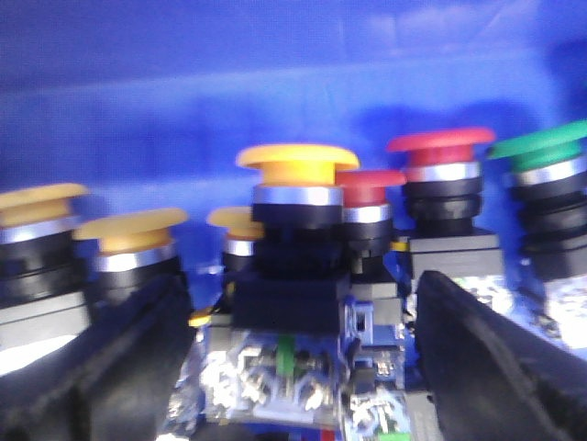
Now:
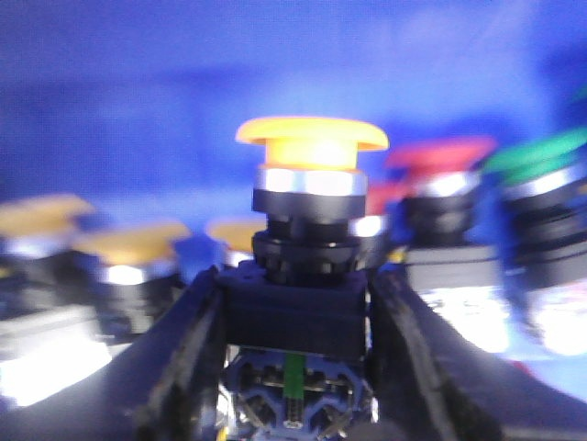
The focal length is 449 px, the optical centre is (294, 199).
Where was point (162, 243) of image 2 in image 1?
[158, 229]
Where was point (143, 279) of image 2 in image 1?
[139, 266]
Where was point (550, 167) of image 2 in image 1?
[566, 152]
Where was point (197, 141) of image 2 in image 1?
[197, 124]
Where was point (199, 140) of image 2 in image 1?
[199, 123]
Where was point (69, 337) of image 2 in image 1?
[66, 323]
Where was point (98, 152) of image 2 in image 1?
[97, 136]
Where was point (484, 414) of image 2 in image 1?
on the gripper
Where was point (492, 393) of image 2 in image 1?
on the gripper
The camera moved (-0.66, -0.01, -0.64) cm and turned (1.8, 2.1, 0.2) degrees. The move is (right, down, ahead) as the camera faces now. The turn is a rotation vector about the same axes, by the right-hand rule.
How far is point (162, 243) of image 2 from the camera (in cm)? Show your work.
Same point in image 1: (158, 229)
Lens distortion: small
Without the rotation = (158, 229) rotated by (-1.8, -2.1, -0.2) degrees = (140, 244)
Parallax in x = 140 - 162 = -22 px
Pixels from centre = 140 - 294 = -154 px
Depth = (focal length * move right - pixels from centre * move ahead) / parallax = (449 * (-0.66) - (-154) * (-0.64)) / (-22) = (-296.34 - 98.56) / (-22) = -394.9 / (-22) = 17.9 cm
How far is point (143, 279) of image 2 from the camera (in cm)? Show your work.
Same point in image 1: (139, 266)
Lens distortion: small
Without the rotation = (139, 266) rotated by (-1.8, -2.1, -0.2) degrees = (120, 282)
Parallax in x = 120 - 143 = -23 px
Pixels from centre = 120 - 294 = -174 px
Depth = (focal length * move right - pixels from centre * move ahead) / parallax = (449 * (-0.66) - (-174) * (-0.64)) / (-23) = (-296.34 - 111.36) / (-23) = -407.7 / (-23) = 17.7 cm
